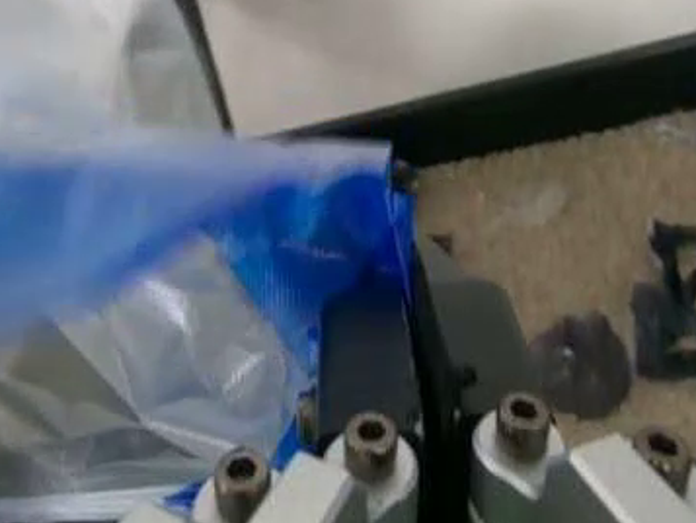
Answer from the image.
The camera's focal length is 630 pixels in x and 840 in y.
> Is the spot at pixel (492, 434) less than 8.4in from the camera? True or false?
True
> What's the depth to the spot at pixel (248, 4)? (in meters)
0.584m from the camera.
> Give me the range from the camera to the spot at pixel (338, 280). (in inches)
Looks like 5.5in.
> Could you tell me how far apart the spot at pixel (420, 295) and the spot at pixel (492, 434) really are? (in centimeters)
Around 3.9cm, point to point.
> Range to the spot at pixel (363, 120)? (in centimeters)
It's 66.0cm away.
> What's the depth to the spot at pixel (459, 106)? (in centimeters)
I'd say 64.5cm.
